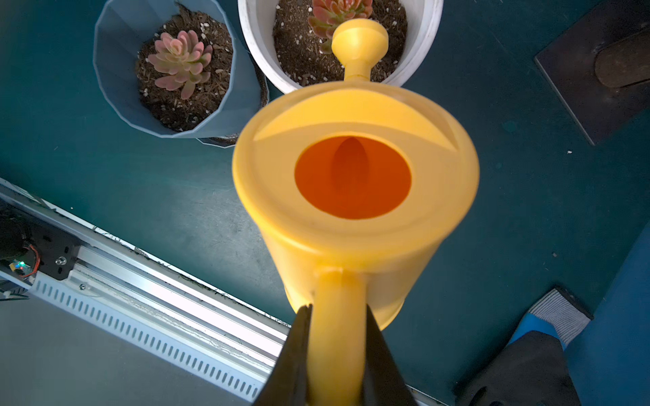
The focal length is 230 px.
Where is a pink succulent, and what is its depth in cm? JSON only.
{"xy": [181, 58], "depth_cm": 23.3}
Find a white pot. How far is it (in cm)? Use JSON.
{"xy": [427, 16], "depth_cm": 19.5}
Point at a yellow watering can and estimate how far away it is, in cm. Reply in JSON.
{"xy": [330, 133], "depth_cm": 9.0}
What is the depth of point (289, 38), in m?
0.240
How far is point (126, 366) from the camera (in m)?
0.386
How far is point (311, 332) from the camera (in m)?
0.057
